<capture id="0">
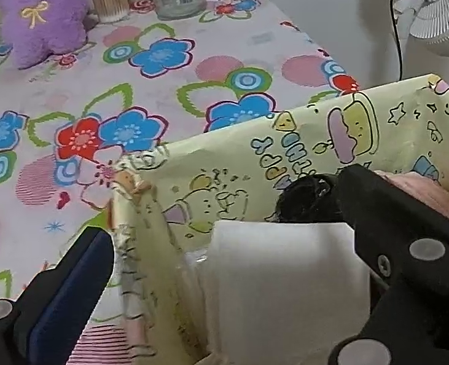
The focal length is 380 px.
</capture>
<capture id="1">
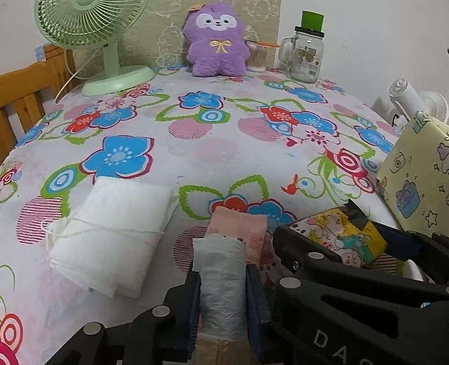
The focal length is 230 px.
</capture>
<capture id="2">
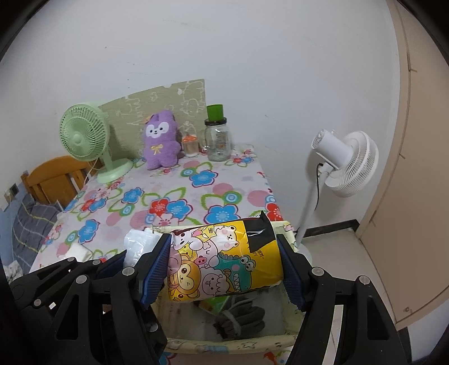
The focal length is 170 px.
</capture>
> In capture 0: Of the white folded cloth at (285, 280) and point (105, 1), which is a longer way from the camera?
point (105, 1)
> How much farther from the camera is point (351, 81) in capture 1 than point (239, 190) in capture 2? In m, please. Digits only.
0.201
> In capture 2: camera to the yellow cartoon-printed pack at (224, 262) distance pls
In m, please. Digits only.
0.096
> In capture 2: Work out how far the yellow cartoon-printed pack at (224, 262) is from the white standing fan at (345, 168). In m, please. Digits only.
0.636
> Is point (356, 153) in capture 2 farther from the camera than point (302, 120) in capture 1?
yes
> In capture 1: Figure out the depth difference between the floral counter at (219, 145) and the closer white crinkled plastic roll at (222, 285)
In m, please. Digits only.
0.149
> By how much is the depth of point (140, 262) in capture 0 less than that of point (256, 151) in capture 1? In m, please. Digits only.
0.083
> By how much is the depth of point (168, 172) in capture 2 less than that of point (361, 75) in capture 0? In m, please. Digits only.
0.325
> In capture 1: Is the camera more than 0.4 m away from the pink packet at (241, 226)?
no
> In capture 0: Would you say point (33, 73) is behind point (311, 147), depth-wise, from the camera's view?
yes
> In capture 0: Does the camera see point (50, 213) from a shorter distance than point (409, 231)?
no
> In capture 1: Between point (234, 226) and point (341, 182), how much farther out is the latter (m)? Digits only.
0.058
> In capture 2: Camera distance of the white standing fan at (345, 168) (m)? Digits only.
0.522
